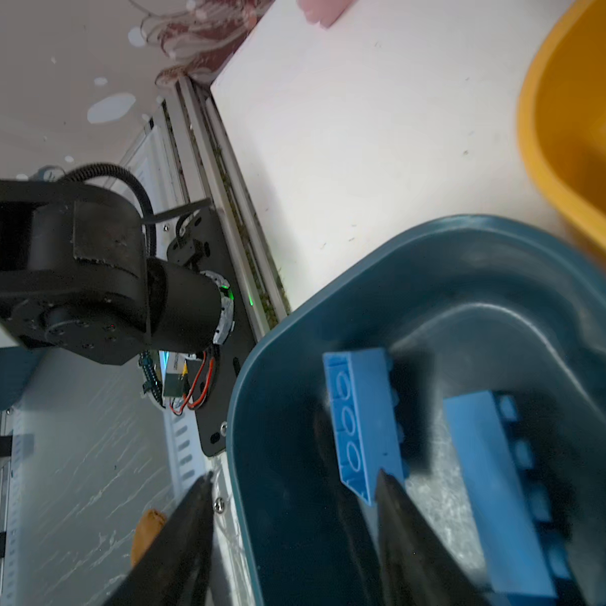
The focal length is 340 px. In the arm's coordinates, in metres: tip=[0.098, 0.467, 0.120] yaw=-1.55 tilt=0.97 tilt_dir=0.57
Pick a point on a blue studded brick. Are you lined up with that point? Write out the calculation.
Blue studded brick: pixel (364, 419)
Spot straight below the gripper: (420, 461)
Gap right in the image: about -0.013 m
Gap up in the image: about 0.019 m
Image right, in the arm's axes = (cos(yaw), sin(yaw)) = (cos(-1.55), sin(-1.55)) = (0.021, -1.000)
Image up, in the arm's axes = (-sin(yaw), cos(yaw)) = (1.000, 0.021)
Move = gap right * image right + gap up * image up = -0.013 * (0.021, -1.000) + 0.019 * (1.000, 0.021) = (0.019, 0.013) m
Target = tip + move = (0.098, 0.467) + (0.019, 0.013) = (0.117, 0.480) m
Length of the move = sqrt(0.019^2 + 0.013^2) = 0.023 m
Lined up (within 0.02 m)? 0.023 >= 0.02, so no
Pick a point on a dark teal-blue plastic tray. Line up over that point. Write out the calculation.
Dark teal-blue plastic tray: pixel (337, 294)
Spot straight below the gripper: (420, 461)
Gap right in the image: about -0.009 m
Gap up in the image: about 0.068 m
Image right, in the arm's axes = (cos(yaw), sin(yaw)) = (cos(-1.55), sin(-1.55)) = (0.021, -1.000)
Image up, in the arm's axes = (-sin(yaw), cos(yaw)) = (1.000, 0.021)
Move = gap right * image right + gap up * image up = -0.009 * (0.021, -1.000) + 0.068 * (1.000, 0.021) = (0.068, 0.010) m
Target = tip + move = (0.098, 0.467) + (0.068, 0.010) = (0.166, 0.477) m
Length of the move = sqrt(0.068^2 + 0.010^2) = 0.069 m
Lined up already (within 0.02 m)? 0.069 >= 0.02, so no
